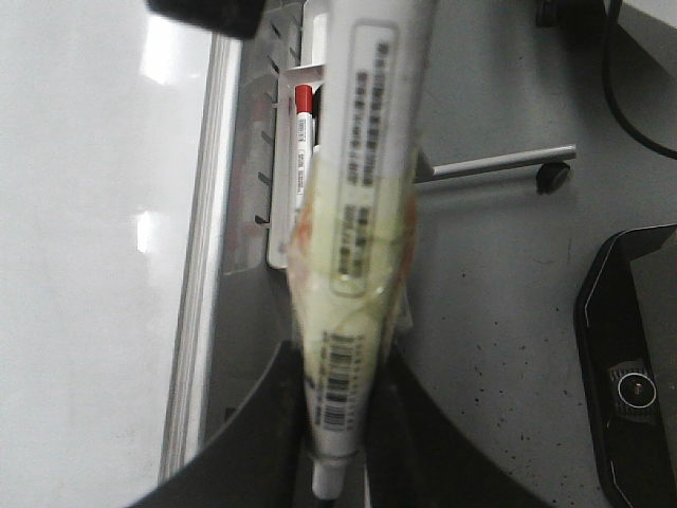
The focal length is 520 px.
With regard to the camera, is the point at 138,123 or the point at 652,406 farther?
the point at 652,406

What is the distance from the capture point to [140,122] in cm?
30.6

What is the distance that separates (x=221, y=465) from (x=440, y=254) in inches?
41.04

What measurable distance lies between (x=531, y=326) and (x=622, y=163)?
0.369m

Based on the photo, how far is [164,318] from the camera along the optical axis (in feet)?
0.921

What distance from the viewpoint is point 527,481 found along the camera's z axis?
893mm

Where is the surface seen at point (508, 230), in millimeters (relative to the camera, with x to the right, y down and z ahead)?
(341, -6, 1056)

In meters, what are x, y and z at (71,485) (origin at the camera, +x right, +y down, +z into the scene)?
(-0.124, 0.116, 0.243)

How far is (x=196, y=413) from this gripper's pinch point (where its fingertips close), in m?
0.177

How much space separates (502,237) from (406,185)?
101.7cm

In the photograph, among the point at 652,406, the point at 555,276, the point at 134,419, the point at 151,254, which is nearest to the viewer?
the point at 134,419

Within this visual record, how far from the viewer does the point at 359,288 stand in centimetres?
9.7

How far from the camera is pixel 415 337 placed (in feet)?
3.418

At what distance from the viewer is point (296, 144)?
48.3 centimetres

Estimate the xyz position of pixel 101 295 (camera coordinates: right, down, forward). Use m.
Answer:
(-0.123, 0.032, 0.271)

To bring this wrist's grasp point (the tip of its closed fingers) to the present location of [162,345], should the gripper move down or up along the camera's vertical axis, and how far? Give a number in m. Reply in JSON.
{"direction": "down", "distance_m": 0.026}

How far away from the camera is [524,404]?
0.929m

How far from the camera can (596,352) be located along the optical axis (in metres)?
0.851

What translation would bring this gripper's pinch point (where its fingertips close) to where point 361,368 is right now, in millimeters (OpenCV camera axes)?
(5, -5, -10)

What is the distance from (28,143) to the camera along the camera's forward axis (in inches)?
10.83

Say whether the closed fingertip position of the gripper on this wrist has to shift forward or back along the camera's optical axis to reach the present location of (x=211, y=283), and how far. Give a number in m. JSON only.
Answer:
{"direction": "forward", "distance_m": 0.174}

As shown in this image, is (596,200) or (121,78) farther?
(596,200)

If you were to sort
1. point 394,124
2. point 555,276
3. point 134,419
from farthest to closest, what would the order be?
point 555,276
point 134,419
point 394,124

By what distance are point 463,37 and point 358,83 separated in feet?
4.204

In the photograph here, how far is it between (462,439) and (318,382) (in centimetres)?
3.6

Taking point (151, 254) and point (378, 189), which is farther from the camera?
point (151, 254)

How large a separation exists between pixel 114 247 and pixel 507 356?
2.763ft
